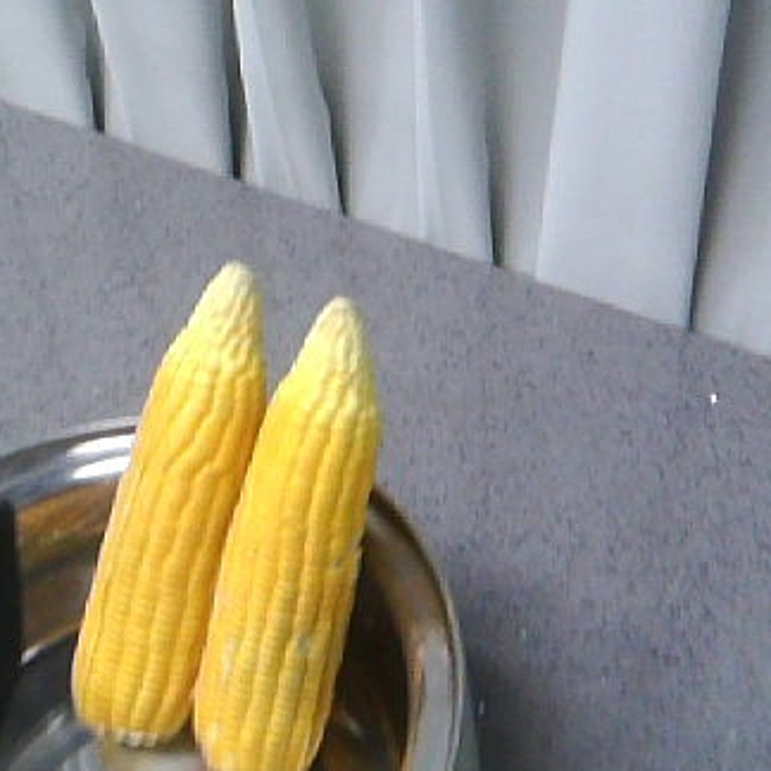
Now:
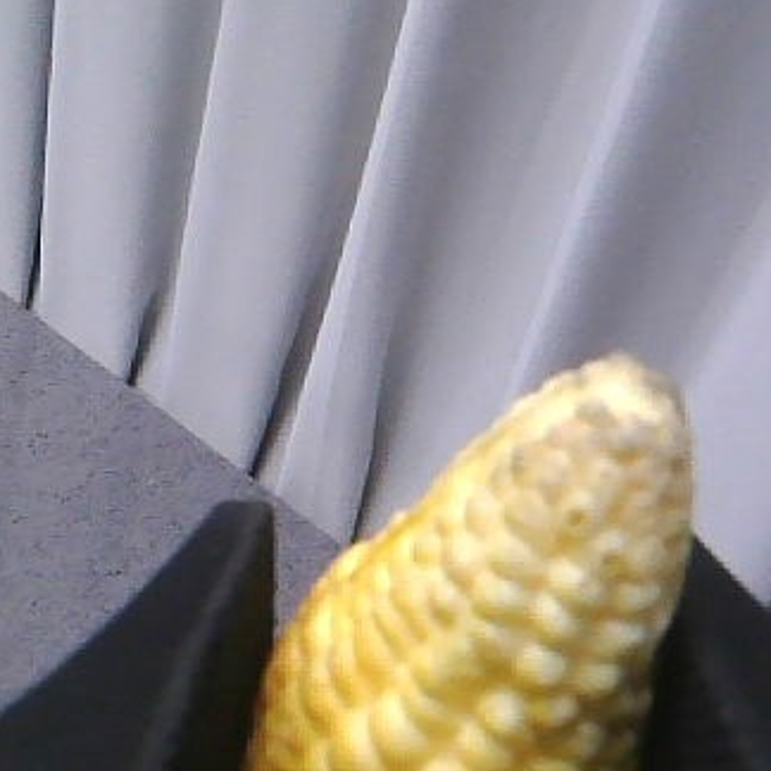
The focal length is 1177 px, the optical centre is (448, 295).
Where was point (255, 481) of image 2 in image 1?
[239, 179]
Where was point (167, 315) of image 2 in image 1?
[105, 50]
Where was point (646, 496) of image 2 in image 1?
moved
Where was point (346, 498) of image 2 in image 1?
[319, 165]
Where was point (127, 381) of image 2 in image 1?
[94, 127]
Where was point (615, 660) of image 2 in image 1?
moved
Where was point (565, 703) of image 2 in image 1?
moved
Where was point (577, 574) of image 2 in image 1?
moved
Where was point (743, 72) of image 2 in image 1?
out of view
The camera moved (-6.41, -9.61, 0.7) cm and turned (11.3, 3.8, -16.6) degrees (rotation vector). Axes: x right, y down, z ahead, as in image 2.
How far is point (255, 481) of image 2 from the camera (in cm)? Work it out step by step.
Same point in image 1: (239, 179)
Lens distortion: small
Without the rotation = (239, 179) rotated by (-11.3, -3.8, 16.6) degrees = (168, 342)
Shift in y = 342 - 481 = -139 px
Pixels from centre = 342 - 295 = 47 px
Depth = (focal length * move down - pixels from centre * move ahead) / shift = (1177 * (-9.61) - 47 * 0.7) / (-139) = (-11310.97 - 32.9) / (-139) = -11343.87 / (-139) = 81.6 cm
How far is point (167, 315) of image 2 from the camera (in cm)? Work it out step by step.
Same point in image 1: (105, 50)
Lens distortion: small
Without the rotation = (105, 50) rotated by (-11.3, -3.8, 16.6) degrees = (82, 183)
Shift in y = 183 - 315 = -132 px
Pixels from centre = 183 - 295 = -112 px
Depth = (focal length * move down - pixels from centre * move ahead) / shift = (1177 * (-9.61) - (-112) * 0.7) / (-132) = (-11310.97 - (-78.4)) / (-132) = -11232.57 / (-132) = 85.1 cm
